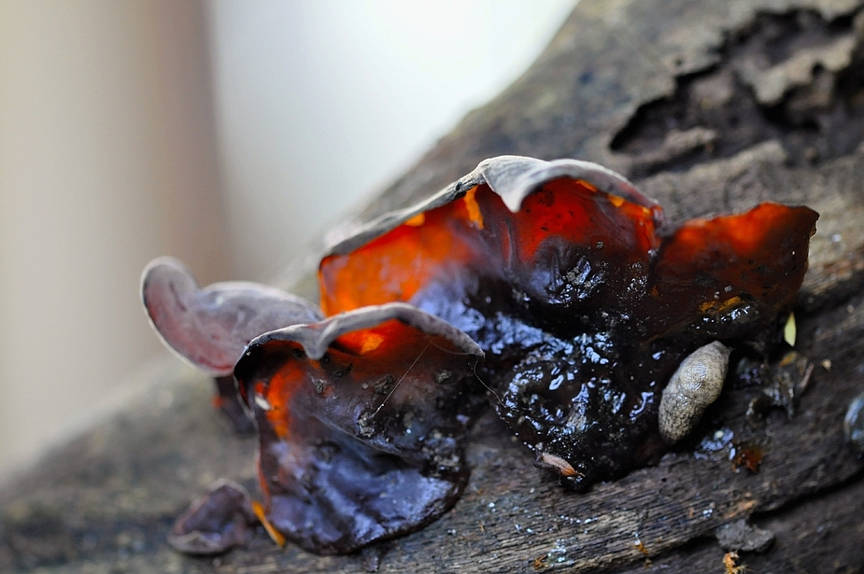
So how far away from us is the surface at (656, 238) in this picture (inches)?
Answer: about 3.3 inches
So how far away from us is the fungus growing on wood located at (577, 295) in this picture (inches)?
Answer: about 3.5 inches
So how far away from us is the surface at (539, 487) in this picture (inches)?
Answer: about 3.6 inches
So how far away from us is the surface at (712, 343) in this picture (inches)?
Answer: about 3.6 inches
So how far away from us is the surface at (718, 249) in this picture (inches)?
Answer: about 3.3 inches
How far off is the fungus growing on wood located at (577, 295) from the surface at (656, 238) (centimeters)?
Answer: about 0.9 centimeters
